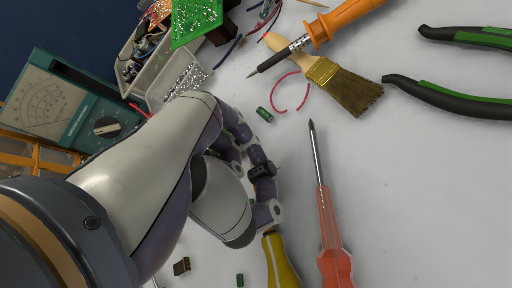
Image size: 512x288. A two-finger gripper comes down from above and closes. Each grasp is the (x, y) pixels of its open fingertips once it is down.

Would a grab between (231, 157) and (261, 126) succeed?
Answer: No

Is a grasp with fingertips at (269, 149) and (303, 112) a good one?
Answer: No

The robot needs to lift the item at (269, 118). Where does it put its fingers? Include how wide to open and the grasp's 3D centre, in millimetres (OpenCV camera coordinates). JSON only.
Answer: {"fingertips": [[257, 127], [276, 104]], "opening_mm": 32, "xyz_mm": [12, -31, 247]}

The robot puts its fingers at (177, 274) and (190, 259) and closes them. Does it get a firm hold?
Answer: No

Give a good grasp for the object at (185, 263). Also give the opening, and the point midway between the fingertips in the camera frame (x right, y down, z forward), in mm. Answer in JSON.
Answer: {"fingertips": [[182, 250], [187, 284]], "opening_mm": 35, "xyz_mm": [-78, 135, 247]}

